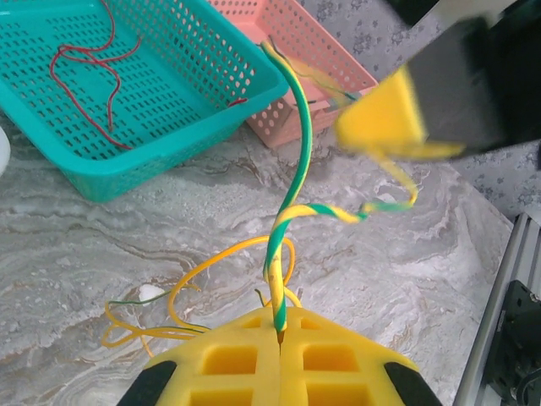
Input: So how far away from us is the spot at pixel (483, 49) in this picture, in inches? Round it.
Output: 6 inches.
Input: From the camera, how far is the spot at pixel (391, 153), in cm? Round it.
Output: 17 centimeters.
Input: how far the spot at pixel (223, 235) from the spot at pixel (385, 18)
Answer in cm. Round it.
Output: 59 centimeters.
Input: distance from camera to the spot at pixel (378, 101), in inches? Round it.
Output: 6 inches.
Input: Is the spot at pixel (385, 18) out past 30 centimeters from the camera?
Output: Yes.
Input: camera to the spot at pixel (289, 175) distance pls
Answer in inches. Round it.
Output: 18 inches.
